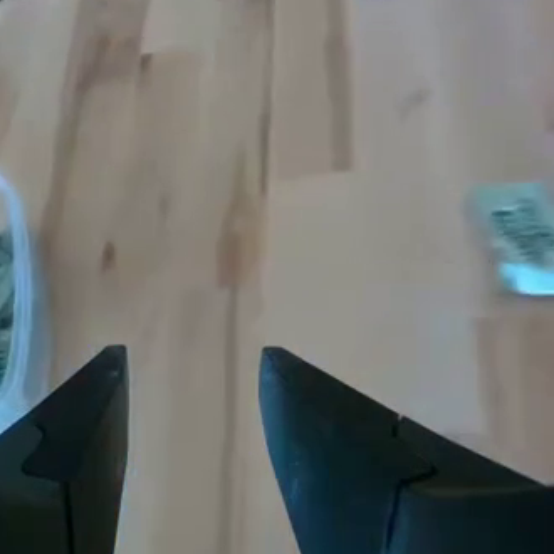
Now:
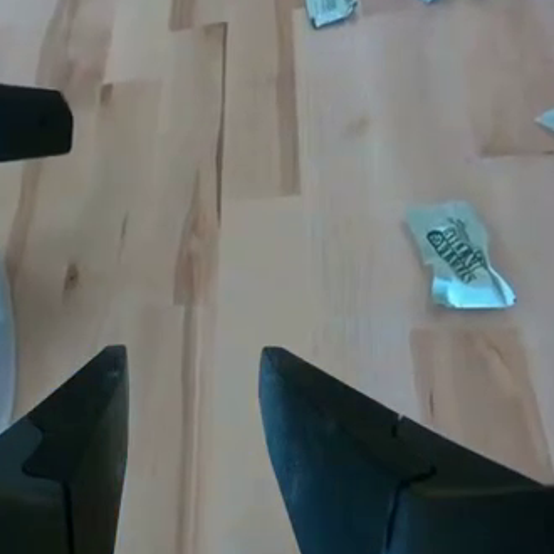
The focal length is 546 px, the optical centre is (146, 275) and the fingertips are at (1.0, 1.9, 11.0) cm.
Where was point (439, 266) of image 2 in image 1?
[507, 249]
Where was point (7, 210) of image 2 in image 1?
[41, 185]
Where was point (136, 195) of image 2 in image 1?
[176, 172]
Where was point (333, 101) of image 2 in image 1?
[388, 71]
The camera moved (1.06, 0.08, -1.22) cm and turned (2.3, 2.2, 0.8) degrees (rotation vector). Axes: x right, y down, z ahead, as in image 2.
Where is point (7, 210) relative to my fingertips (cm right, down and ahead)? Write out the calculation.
In image 1: (41, 185)
Lens distortion: small
With the camera's turn undone = (41, 185) rotated by (-2.3, -2.2, -0.8) degrees = (19, 208)
Disparity in x = 19 - 7 = 12 px
Pixels from centre = 19 - 146 = -127 px
Depth = (focal length * move right - pixels from centre * move ahead) / disparity = (546 * 1.06 - (-127) * (-1.22)) / 12 = (578.76 - 154.94) / 12 = 423.82 / 12 = 35.3 cm
Right of the camera = (x - centre x) * depth / focal length = (7 - 146) * 35.3 / 546 = -9.0 cm
Down from the camera = (y - centre y) * depth / focal length = (210 - 275) * 35.3 / 546 = -4.2 cm
Offset = (right, down, depth) - fingertips = (-9.0, -4.2, 35.3) - (1.0, 1.9, 11.0) = (-10.0, -6.1, 24.3) cm
Is that point where the fingertips would close? no
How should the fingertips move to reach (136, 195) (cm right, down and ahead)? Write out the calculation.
In image 1: (176, 172)
Lens distortion: small
With the camera's turn undone = (176, 172) rotated by (-2.3, -2.2, -0.8) degrees = (154, 194)
Disparity in x = 154 - 136 = 18 px
Pixels from centre = 154 - 146 = 8 px
Depth = (focal length * move right - pixels from centre * move ahead) / disparity = (546 * 1.06 - 8 * (-1.22)) / 18 = (578.76 - (-9.76)) / 18 = 588.52 / 18 = 32.7 cm
Right of the camera = (x - centre x) * depth / focal length = (136 - 146) * 32.7 / 546 = -0.6 cm
Down from the camera = (y - centre y) * depth / focal length = (195 - 275) * 32.7 / 546 = -4.8 cm
Offset = (right, down, depth) - fingertips = (-0.6, -4.8, 32.7) - (1.0, 1.9, 11.0) = (-1.6, -6.7, 21.7) cm
Is that point where the fingertips would close? no
